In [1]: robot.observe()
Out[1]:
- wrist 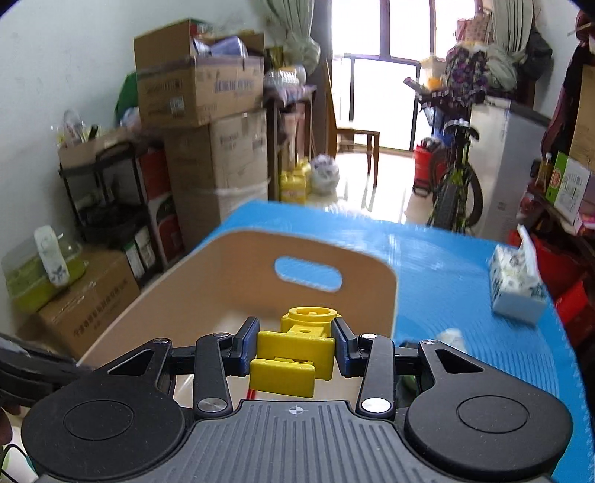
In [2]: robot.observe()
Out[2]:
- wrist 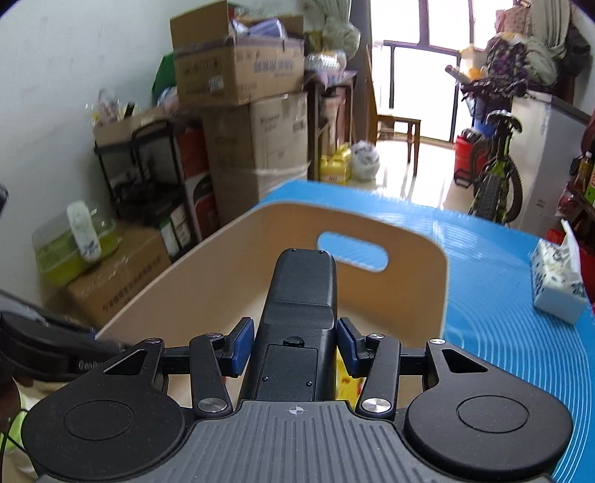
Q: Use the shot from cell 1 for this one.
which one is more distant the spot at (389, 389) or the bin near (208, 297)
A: the bin near (208, 297)
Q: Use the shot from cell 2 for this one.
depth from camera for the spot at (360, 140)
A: 1915 millimeters
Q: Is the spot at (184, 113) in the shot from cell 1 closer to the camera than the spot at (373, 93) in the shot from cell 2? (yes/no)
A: yes
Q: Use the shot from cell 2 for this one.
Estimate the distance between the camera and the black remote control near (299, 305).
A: 136 millimeters
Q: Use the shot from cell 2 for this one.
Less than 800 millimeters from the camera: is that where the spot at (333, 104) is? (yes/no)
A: no
